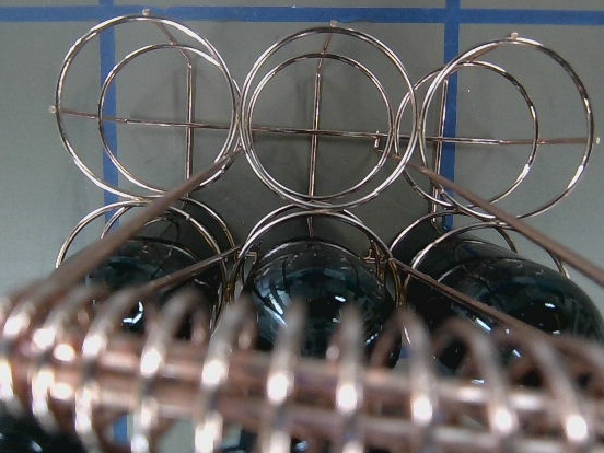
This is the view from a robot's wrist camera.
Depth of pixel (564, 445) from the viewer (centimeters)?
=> 10.9 centimeters
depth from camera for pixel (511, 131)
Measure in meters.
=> 0.364 meters
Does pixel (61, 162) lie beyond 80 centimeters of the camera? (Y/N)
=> N
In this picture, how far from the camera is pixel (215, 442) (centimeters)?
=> 9.8 centimeters
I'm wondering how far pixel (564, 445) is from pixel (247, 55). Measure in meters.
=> 0.307 meters
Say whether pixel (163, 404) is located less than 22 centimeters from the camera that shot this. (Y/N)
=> Y
